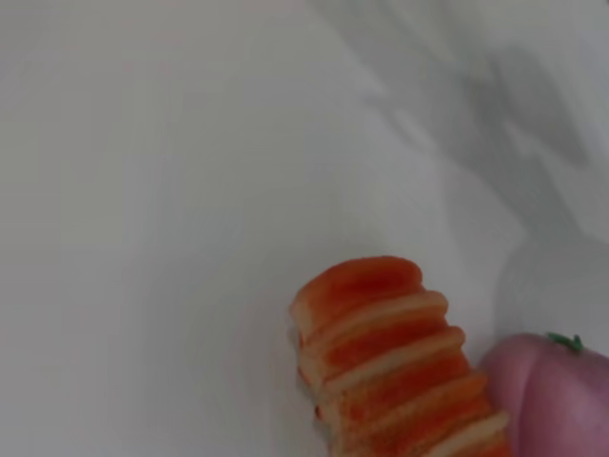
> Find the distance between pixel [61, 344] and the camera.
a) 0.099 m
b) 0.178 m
b
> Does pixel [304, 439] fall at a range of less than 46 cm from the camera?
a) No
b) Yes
b
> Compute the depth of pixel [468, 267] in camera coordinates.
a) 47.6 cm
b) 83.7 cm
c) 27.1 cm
c
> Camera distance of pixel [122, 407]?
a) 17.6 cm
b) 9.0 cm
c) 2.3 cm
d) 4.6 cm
a
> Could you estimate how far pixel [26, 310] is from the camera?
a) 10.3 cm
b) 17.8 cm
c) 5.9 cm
b
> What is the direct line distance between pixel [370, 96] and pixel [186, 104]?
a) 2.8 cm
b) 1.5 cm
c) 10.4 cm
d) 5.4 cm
c
